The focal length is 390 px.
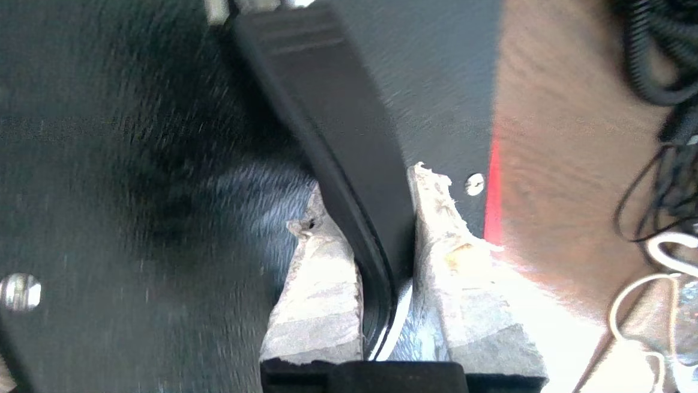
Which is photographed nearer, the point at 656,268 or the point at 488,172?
the point at 488,172

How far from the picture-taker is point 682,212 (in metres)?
0.560

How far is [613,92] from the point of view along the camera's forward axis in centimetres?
45.6

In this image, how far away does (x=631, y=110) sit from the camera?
47.7 cm

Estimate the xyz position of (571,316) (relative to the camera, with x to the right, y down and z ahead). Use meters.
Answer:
(0.329, 0.178, 0.567)

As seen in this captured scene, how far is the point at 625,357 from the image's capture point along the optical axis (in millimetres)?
637

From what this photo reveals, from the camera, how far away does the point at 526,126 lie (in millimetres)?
428

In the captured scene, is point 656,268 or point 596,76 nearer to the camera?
point 596,76

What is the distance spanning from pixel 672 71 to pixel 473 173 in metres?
0.285

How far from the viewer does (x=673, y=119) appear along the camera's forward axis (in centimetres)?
50.2

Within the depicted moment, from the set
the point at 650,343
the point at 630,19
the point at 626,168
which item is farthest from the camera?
the point at 650,343

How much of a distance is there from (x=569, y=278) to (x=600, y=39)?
0.312 metres

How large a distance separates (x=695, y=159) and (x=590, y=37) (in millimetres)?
282

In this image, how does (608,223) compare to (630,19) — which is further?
(608,223)

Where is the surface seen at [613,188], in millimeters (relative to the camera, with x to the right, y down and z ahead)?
(352, -11, 510)

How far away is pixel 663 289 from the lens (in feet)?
2.003

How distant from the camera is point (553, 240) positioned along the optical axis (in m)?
0.501

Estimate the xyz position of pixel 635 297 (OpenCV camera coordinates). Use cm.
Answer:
(45.5, 16.0, 60.6)

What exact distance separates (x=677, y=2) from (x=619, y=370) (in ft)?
1.854

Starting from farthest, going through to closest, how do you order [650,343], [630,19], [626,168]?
[650,343]
[626,168]
[630,19]

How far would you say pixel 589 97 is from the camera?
44.7 cm

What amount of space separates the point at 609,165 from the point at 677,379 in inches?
20.44

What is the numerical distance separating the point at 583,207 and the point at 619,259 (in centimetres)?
13.5
